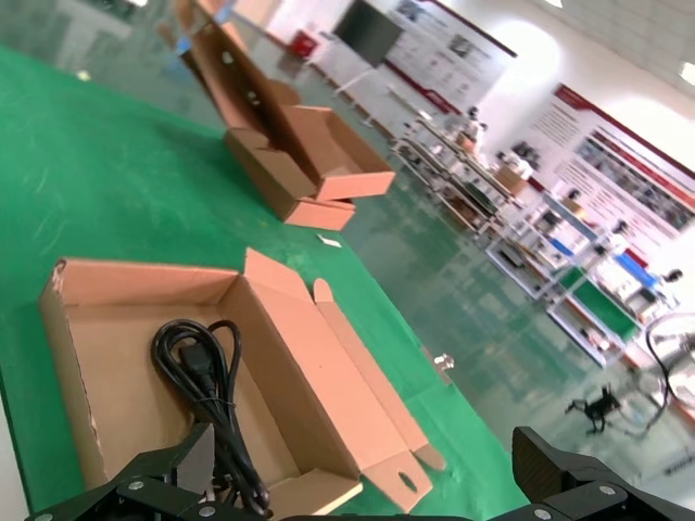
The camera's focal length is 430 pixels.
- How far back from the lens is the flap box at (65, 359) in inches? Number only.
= 11.7
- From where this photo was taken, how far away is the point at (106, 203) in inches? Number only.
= 19.7
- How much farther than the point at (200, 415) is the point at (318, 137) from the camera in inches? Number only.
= 13.4
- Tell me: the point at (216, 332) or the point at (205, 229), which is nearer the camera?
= point at (216, 332)
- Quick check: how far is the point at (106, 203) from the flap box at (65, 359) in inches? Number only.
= 10.3
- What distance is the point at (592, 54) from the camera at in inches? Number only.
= 191.2
